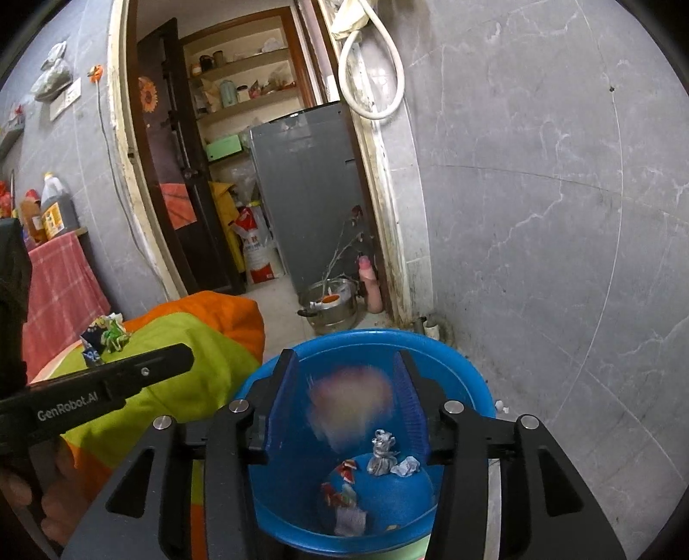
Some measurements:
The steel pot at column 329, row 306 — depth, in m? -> 0.99
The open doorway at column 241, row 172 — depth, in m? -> 1.52
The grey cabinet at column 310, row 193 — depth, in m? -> 1.05
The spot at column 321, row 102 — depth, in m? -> 1.53
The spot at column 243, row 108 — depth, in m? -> 1.55
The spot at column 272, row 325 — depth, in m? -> 1.21
